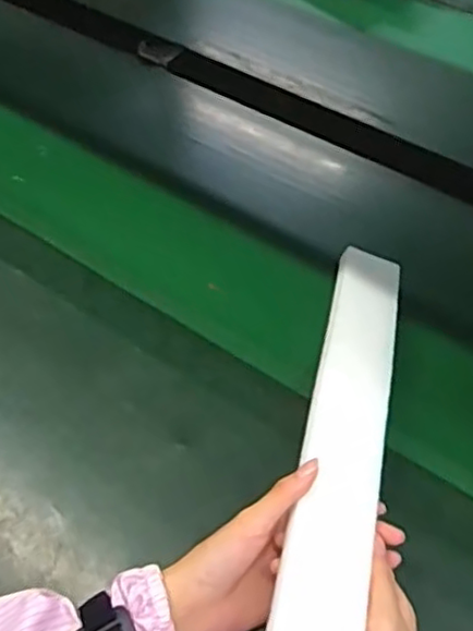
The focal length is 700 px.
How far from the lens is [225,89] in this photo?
886mm

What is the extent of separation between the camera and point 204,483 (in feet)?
1.764

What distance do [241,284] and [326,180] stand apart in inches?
8.68

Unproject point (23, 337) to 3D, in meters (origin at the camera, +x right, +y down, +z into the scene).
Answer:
(-0.185, 0.019, 0.609)

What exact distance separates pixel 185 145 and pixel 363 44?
1.003 feet

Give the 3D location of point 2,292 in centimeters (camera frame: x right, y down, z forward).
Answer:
(-21.1, -2.1, 63.1)

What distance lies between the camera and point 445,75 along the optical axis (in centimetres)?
91.9

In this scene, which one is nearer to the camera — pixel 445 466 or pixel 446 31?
pixel 445 466

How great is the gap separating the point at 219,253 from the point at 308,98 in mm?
299

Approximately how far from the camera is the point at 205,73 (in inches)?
35.08

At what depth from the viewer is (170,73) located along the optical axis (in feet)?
2.949

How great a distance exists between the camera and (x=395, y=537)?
1.546 feet

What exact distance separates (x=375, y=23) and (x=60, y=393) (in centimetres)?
71.5

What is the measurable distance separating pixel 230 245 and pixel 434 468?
0.922 ft

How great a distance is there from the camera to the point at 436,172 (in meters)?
0.804

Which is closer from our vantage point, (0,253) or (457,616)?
(457,616)

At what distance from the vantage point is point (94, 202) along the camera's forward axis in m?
0.719

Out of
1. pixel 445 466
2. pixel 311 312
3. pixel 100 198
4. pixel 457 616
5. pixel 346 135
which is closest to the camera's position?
pixel 457 616

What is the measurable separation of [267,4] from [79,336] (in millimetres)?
658

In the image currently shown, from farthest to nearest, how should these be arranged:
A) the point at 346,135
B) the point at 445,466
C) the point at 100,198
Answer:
the point at 346,135, the point at 100,198, the point at 445,466

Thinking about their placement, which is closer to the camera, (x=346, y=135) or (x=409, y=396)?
(x=409, y=396)

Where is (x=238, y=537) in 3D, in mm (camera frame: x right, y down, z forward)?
(1, 141, 452)

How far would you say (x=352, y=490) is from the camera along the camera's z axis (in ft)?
1.607
